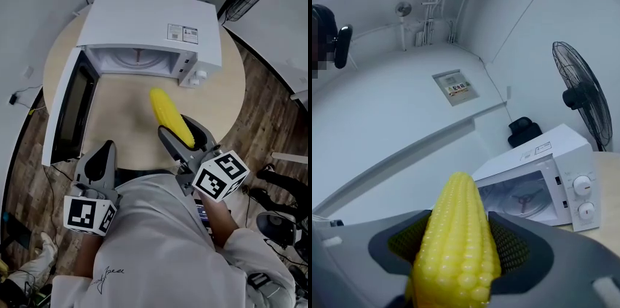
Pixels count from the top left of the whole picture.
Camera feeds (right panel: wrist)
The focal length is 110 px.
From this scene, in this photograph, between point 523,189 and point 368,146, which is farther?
point 368,146

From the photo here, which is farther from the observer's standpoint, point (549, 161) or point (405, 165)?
point (405, 165)

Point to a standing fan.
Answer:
(581, 97)

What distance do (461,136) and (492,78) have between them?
1.085 meters

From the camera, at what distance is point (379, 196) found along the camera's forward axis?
94.3cm

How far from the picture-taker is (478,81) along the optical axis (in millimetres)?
1470

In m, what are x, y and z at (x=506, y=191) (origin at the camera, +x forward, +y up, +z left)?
(0.589, -0.214, -0.234)

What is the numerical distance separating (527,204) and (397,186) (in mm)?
1184

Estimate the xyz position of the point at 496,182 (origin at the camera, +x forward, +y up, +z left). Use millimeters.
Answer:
(339, -90, -98)

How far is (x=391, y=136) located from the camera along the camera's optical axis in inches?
38.86

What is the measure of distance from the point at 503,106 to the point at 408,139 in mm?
1380

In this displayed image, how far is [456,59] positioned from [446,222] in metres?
2.083

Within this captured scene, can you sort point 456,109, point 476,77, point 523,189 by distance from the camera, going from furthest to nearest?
point 476,77 → point 456,109 → point 523,189

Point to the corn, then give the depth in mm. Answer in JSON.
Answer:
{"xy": [456, 246], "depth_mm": 54}

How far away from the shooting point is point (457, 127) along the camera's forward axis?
1.373m

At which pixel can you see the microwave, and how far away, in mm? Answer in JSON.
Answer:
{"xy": [540, 181], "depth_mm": 479}

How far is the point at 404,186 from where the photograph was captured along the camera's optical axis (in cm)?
105.5

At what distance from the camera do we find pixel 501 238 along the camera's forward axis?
6.3cm

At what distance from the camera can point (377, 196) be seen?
3.077 ft

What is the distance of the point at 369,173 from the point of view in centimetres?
95.1
